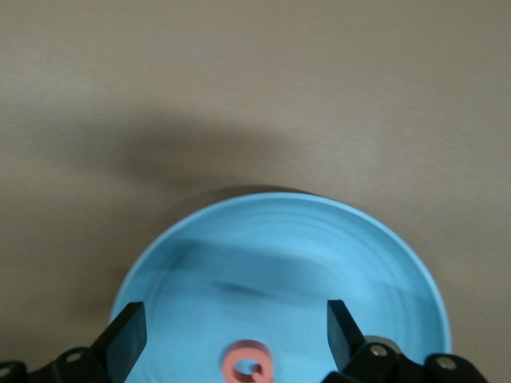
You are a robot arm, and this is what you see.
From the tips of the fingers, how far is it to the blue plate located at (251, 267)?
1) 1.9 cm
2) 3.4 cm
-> 2
